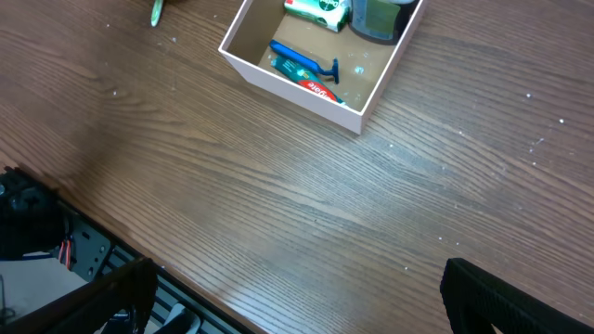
Operator: Which is the closer of the two, the surface at (x=182, y=24) or the surface at (x=312, y=305)? Use a full sentence.
Robot: Checking the surface at (x=182, y=24) against the surface at (x=312, y=305), the one with less depth is the surface at (x=312, y=305).
Operator: Which is the closer of the two, the surface at (x=170, y=185) or the surface at (x=539, y=244)? Use a full sentence.
Robot: Checking the surface at (x=170, y=185) against the surface at (x=539, y=244), the one with less depth is the surface at (x=539, y=244).
Operator: What distance is the surface at (x=282, y=171) from the camera at? Use a full sentence.
Robot: The camera's distance to the surface at (x=282, y=171) comes out to 427 millimeters.
Operator: Tell me how far into the scene the surface at (x=174, y=151) sits, measured from the camera. Use a full sentence.
Robot: The surface at (x=174, y=151) appears at a camera distance of 462 millimeters.
Operator: Is it more than 200 millimeters from the camera to the surface at (x=138, y=128)?
Robot: yes
Operator: Estimate, in the real 3D scene, the distance from the surface at (x=174, y=151) to the surface at (x=539, y=244). Use a full sentence.
Robot: As the crow flies, the surface at (x=174, y=151) to the surface at (x=539, y=244) is 504 millimeters.
